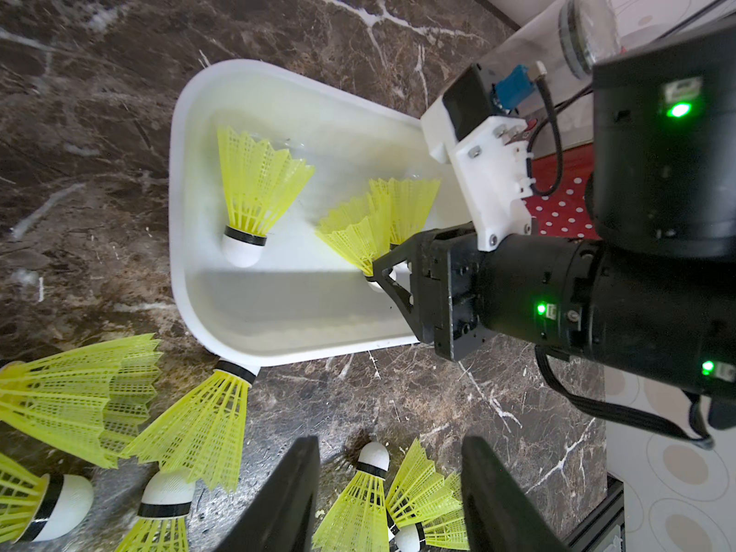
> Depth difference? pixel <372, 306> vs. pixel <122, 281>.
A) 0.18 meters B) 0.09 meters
B) 0.09 meters
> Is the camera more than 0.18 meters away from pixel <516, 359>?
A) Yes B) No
A) Yes
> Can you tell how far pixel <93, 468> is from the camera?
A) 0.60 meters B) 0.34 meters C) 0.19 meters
C) 0.19 meters
